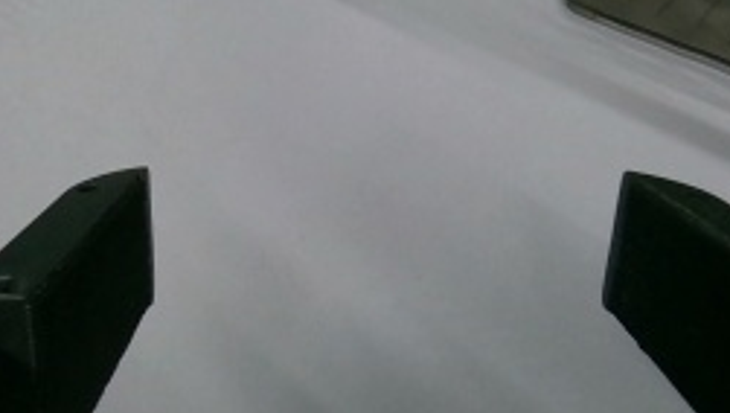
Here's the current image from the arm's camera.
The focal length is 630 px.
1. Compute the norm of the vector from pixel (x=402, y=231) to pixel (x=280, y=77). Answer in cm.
6.5
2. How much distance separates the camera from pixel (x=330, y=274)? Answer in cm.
14.6
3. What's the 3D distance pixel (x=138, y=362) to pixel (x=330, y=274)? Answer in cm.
4.6
